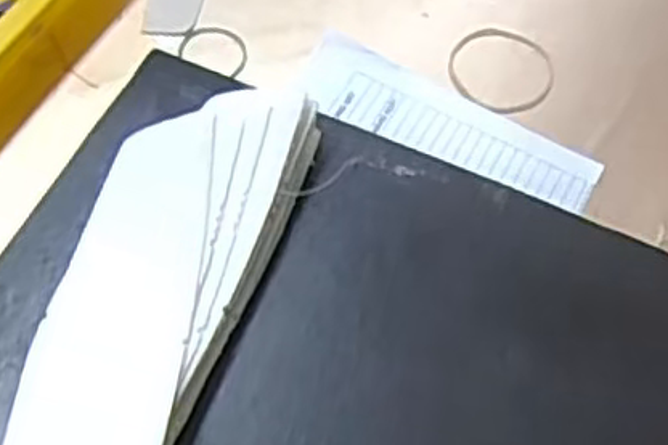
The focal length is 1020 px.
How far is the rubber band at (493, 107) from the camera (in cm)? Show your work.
Opposite edges: (446, 71), (554, 71)
True size ≈ 5.4 cm
Size in the image = 554 - 446 = 108 px
Depth = focal length × true size / size in the image = 1020 × 5.4 / 108 = 51.0 cm
